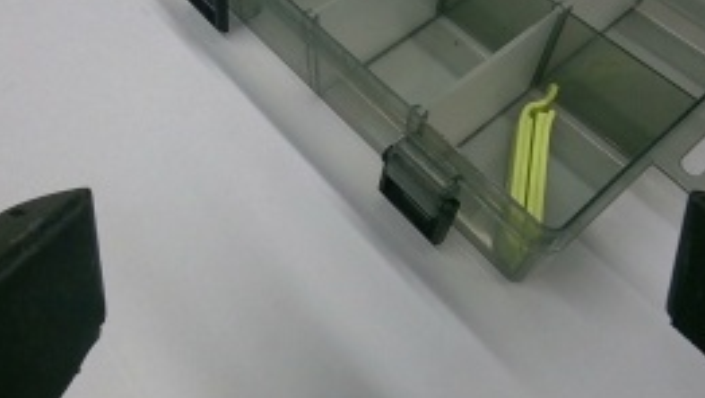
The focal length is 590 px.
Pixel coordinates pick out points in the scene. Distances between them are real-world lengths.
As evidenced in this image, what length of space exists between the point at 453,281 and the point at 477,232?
1.8 centimetres

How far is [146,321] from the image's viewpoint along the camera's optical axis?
176 mm

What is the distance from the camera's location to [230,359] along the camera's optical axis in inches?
6.73

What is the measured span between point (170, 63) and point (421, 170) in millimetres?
115

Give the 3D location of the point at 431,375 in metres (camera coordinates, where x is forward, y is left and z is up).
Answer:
(0.169, -0.022, -0.050)

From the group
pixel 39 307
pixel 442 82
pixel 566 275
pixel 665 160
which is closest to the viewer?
pixel 39 307

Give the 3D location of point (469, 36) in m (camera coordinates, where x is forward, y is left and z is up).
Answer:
(0.226, -0.045, 0.063)

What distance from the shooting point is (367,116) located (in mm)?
189

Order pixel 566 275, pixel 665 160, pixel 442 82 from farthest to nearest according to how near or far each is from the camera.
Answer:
pixel 442 82
pixel 566 275
pixel 665 160

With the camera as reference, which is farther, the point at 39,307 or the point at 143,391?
the point at 143,391

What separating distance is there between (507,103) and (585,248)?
0.056m

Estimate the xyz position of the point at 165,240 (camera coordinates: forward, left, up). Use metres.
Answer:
(0.188, 0.060, -0.013)

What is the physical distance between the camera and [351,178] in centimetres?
19.9

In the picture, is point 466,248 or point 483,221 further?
point 466,248

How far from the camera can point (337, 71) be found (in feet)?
0.596

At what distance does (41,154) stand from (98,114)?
0.079 feet

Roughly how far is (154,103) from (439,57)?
108mm

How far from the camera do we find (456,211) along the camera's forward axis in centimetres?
16.8

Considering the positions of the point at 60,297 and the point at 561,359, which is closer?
the point at 60,297

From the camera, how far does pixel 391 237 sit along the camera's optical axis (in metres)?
0.189

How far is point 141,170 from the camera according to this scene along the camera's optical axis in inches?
7.86

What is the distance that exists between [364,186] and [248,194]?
3.9cm

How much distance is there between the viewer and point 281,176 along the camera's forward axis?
199 millimetres
